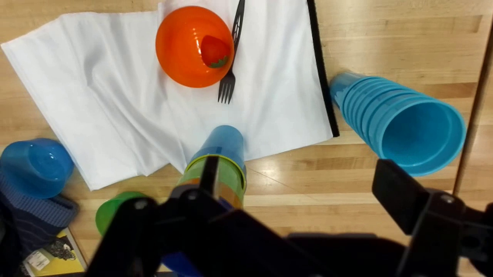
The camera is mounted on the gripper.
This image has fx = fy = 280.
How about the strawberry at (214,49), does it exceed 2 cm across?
yep
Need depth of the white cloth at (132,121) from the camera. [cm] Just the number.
50.0
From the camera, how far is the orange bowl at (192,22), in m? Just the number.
0.436
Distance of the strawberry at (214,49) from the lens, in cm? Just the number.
42.6
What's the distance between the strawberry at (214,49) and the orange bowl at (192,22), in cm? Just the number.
5.8
